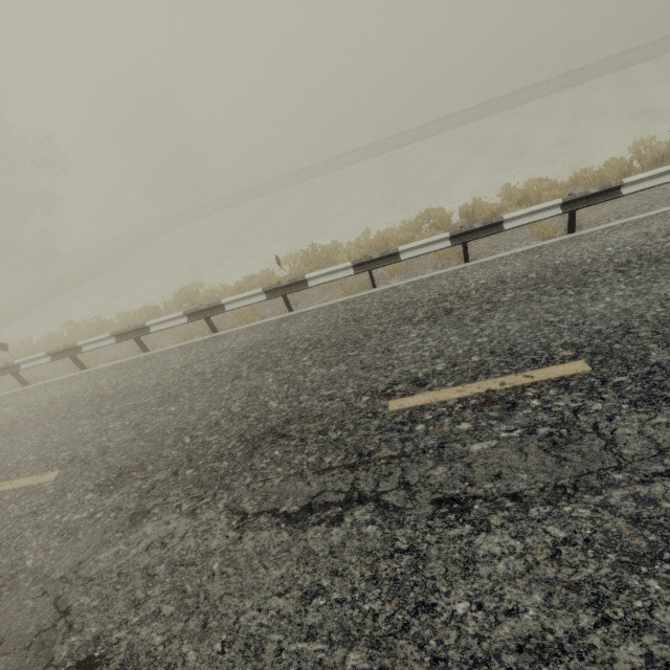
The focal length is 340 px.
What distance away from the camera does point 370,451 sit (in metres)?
3.66

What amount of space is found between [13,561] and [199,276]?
13.8m

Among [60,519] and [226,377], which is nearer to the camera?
[60,519]

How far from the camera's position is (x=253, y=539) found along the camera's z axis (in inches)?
128

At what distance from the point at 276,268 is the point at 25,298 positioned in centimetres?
2207

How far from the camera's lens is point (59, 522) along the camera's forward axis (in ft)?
14.0

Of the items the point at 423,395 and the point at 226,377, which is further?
the point at 226,377

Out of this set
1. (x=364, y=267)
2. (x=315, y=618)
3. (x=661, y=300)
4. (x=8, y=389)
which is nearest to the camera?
(x=315, y=618)

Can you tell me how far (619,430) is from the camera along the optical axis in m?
3.00

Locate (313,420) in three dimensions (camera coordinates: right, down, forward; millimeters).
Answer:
(-278, 1103, 4332)

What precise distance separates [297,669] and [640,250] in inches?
269

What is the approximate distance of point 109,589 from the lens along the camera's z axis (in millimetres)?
3316

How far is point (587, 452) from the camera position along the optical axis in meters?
2.93

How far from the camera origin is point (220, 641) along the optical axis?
2.67 m

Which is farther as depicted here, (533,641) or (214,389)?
(214,389)

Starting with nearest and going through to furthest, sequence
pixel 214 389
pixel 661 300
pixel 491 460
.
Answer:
pixel 491 460 → pixel 661 300 → pixel 214 389

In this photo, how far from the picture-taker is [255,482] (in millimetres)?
3816

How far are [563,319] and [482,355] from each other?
1.20m

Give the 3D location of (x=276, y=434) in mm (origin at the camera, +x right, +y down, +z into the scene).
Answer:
(-750, 1291, 4324)
